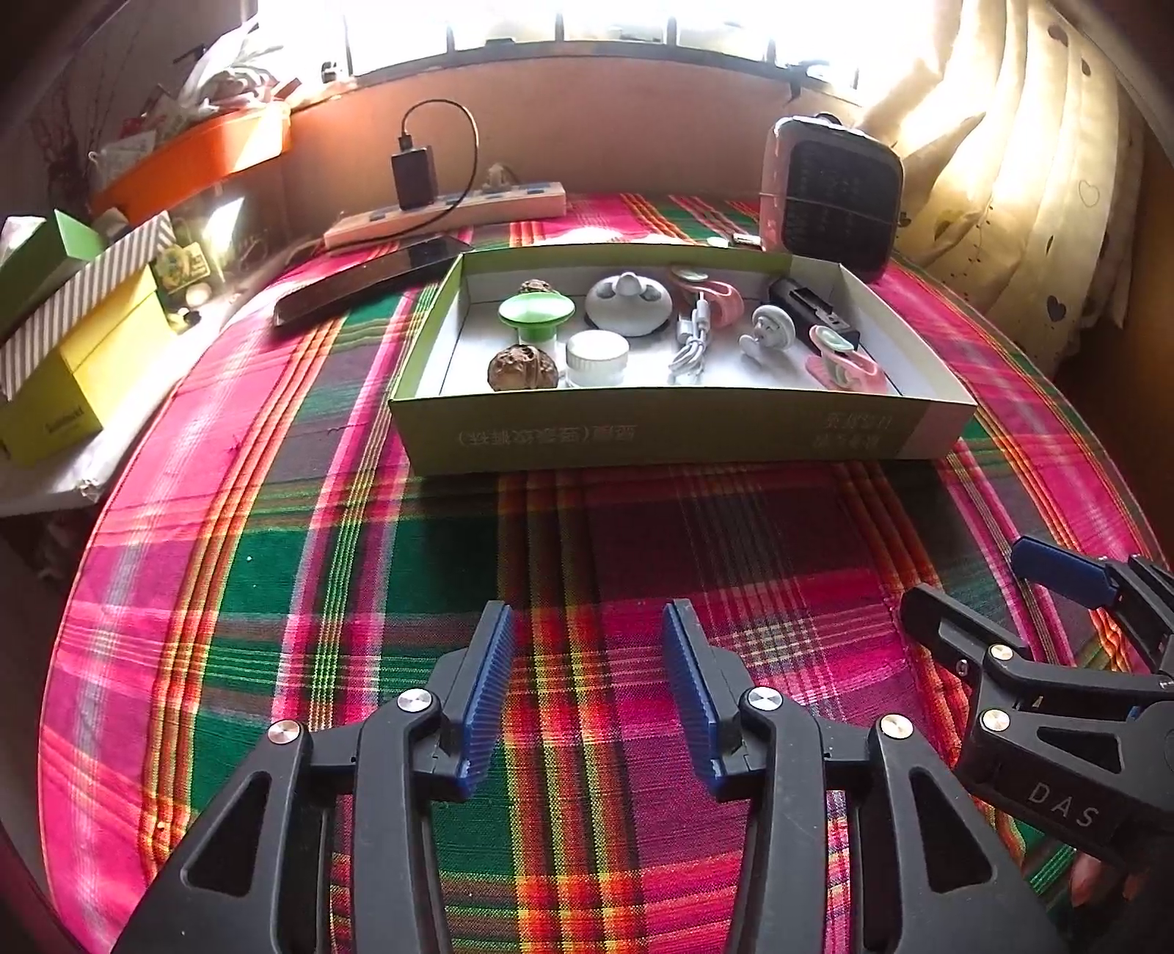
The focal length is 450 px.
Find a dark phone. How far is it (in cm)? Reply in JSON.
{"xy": [417, 263], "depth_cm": 28.6}
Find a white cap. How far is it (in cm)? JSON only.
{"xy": [596, 356], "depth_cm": 17.8}
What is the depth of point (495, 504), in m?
0.156
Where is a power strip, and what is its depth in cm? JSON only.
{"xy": [540, 200], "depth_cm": 37.2}
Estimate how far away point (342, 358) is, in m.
0.225
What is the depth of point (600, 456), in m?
0.159
